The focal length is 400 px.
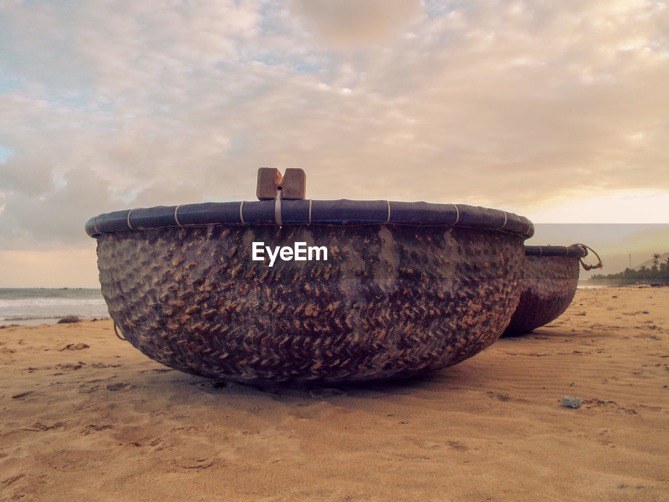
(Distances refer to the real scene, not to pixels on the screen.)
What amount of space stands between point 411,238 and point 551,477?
905mm

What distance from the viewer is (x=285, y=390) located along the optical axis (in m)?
1.91

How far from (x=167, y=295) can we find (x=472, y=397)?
1.44m

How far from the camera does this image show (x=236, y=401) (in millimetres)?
1793

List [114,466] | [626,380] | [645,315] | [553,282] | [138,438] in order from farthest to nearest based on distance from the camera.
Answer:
[645,315]
[553,282]
[626,380]
[138,438]
[114,466]

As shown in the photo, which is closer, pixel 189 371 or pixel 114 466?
pixel 114 466

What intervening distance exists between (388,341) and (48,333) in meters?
5.21

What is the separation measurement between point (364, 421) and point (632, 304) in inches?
334

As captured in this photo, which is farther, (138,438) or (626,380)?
(626,380)

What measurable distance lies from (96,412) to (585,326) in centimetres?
511

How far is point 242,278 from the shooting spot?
156 centimetres

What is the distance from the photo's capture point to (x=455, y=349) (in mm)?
1780

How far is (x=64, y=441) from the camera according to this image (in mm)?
1421

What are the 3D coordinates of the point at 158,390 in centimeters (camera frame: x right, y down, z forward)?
(-90, 71, 203)

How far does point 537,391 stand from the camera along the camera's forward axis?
200 cm

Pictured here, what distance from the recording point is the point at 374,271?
1.58 meters

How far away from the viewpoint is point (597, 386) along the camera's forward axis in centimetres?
208

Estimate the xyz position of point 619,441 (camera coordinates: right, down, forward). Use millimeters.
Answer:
(973, 650, 1366)

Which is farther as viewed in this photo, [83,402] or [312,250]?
[83,402]

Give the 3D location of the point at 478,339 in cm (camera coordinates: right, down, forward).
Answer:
(67, 41, 185)

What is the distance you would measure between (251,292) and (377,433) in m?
0.70

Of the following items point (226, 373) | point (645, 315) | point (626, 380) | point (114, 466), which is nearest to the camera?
point (114, 466)

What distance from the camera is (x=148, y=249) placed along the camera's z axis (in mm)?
1697
